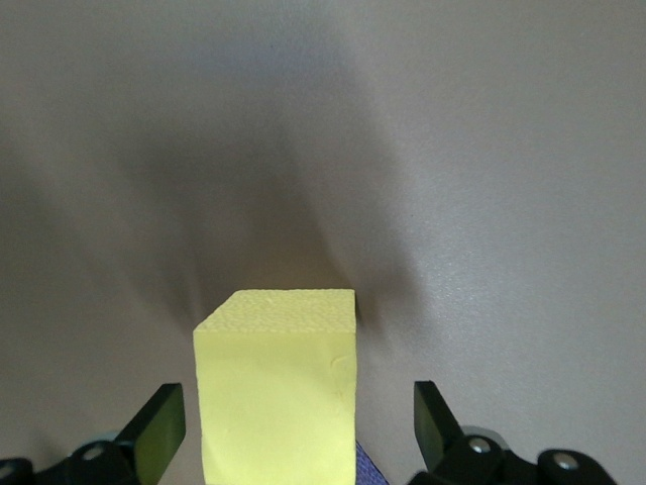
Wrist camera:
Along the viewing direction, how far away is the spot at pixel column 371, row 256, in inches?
Relative to the camera, the spot at pixel column 371, row 256 sits at a depth of 7.5 inches.
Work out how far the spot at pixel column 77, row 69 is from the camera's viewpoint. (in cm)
In this image, the depth of the spot at pixel column 77, row 69 is roughly 18.9 centimeters.
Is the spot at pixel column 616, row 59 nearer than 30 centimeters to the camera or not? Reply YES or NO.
YES.
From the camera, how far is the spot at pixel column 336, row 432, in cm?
The spot at pixel column 336, row 432 appears at a camera distance of 13.5 centimeters.
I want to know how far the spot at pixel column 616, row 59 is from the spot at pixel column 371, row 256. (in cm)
The segment joining the spot at pixel column 616, row 59 and the spot at pixel column 371, row 256 has a length of 13.9 centimeters.
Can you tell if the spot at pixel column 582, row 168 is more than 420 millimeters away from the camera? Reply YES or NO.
NO.
